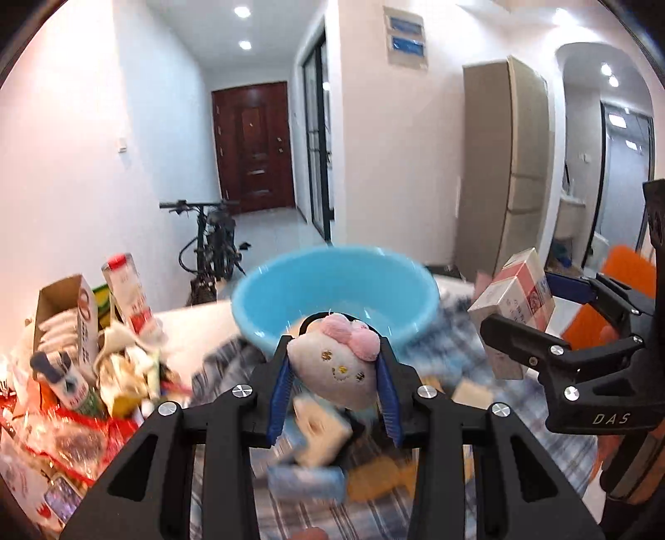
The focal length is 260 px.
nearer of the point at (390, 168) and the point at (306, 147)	the point at (390, 168)
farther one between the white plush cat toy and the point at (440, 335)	the point at (440, 335)
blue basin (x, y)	(333, 295)
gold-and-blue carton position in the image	not visible
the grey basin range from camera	not in this picture
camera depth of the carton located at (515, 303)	5 inches
